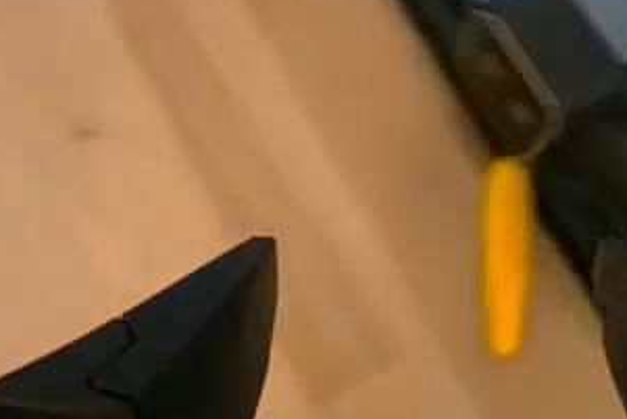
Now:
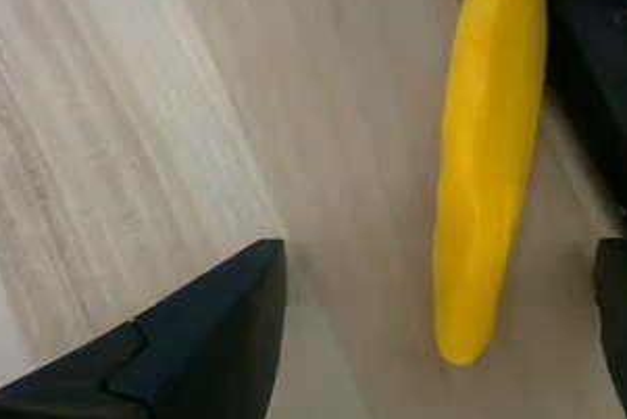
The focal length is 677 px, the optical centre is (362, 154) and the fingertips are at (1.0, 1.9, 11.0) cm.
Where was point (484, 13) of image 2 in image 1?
[499, 183]
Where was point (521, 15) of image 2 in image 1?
[522, 186]
